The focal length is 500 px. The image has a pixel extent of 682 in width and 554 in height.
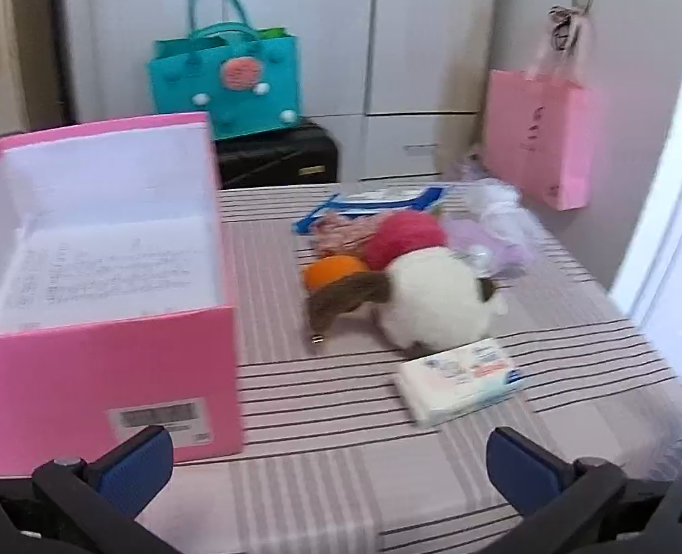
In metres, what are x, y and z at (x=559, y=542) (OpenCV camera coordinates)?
(0.034, 0.040, 0.064)

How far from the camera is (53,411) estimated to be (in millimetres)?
211

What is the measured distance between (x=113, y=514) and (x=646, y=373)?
0.40 meters

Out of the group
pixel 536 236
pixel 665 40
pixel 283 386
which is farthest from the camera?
pixel 665 40

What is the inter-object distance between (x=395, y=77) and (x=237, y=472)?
1.15m

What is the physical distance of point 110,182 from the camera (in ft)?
1.42

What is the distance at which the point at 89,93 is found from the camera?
97.2 cm

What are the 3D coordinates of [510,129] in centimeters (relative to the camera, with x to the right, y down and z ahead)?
(39.4, -34.8, 109.4)

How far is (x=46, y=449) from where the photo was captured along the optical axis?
0.23m

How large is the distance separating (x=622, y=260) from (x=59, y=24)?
4.209ft

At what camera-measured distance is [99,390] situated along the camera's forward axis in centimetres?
21.0

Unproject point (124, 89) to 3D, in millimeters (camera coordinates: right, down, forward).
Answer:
(-480, -429, 1001)

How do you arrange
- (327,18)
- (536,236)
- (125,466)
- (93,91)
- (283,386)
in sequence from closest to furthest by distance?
(125,466) → (283,386) → (536,236) → (93,91) → (327,18)

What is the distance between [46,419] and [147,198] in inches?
11.09

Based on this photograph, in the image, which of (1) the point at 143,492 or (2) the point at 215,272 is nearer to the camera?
(1) the point at 143,492

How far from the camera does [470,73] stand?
126.6 centimetres

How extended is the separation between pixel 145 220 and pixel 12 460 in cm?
28.6

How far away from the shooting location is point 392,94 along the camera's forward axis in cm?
123.8

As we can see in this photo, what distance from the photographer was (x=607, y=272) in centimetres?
94.1

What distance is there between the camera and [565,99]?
892 mm

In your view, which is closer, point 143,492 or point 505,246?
point 143,492

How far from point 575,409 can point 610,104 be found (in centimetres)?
79.1

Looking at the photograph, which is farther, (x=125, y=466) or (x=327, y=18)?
(x=327, y=18)
